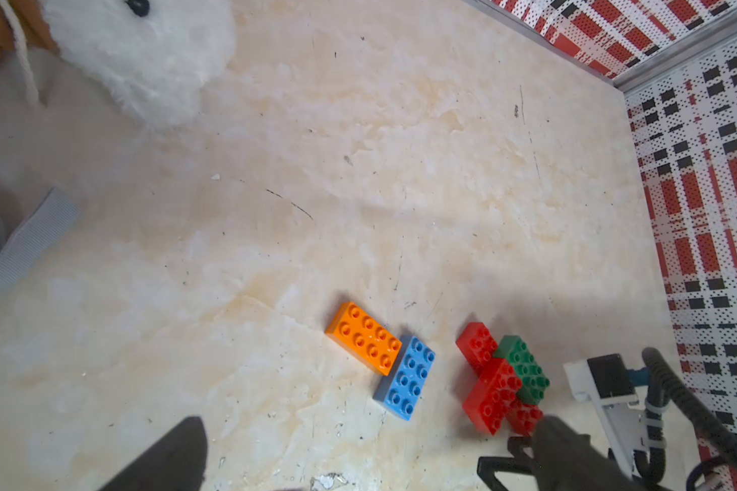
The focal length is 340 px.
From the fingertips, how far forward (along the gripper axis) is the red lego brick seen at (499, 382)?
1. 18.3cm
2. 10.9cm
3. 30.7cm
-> 1.
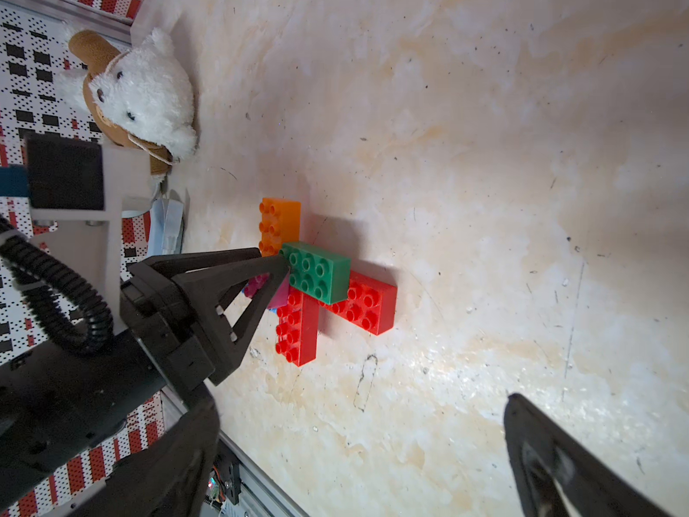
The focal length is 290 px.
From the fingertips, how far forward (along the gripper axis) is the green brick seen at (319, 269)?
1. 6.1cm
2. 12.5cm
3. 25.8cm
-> 2.
